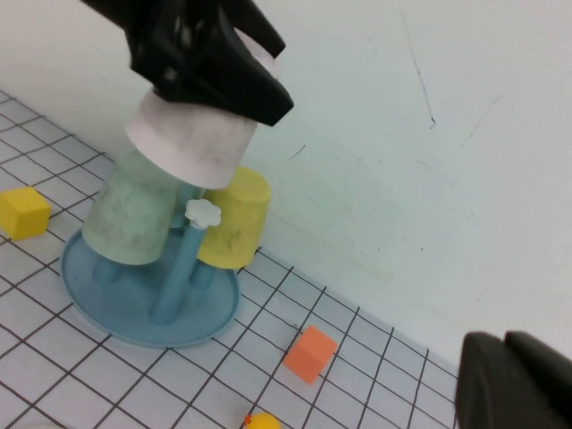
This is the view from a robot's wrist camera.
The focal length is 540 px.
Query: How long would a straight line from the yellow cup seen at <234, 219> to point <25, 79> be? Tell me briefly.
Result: ~33.0 centimetres
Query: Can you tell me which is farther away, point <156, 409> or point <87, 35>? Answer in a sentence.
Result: The more distant is point <87, 35>.
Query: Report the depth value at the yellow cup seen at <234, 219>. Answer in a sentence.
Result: It's about 44.4 centimetres away.
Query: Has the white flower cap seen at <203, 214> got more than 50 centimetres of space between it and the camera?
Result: No.
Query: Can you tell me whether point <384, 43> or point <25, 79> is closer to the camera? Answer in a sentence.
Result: Point <384, 43> is the nearer one.
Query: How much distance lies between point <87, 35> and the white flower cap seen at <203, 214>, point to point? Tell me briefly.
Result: approx 27.7 centimetres
